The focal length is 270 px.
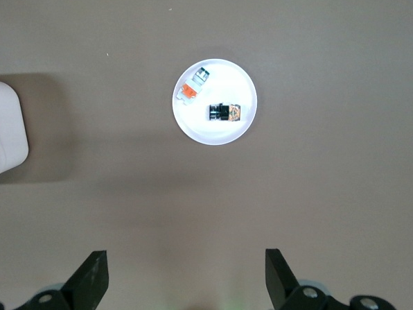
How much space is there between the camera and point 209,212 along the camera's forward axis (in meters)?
0.653

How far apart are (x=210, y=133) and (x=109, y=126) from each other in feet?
0.773

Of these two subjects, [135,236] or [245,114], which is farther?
[135,236]

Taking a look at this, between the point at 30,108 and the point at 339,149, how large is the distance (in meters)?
0.721

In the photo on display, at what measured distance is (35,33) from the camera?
1.921 ft

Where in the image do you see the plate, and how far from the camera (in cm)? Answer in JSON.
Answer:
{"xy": [213, 133], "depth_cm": 61.1}

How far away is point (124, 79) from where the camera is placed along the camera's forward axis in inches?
23.53

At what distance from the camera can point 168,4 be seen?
56.3 cm

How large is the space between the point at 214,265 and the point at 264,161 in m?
0.299

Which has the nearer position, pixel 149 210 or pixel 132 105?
pixel 132 105

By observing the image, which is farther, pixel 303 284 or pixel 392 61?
pixel 303 284

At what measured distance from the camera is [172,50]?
58.1cm

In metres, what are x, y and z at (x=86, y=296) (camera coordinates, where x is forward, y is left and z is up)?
(0.122, 0.055, -0.066)

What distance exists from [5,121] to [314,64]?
66.1 centimetres

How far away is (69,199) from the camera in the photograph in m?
0.662

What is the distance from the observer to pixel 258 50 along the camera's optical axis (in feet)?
1.883

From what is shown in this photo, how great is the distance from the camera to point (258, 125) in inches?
23.87

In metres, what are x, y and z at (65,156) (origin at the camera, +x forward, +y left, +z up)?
(0.640, 0.338, -0.003)
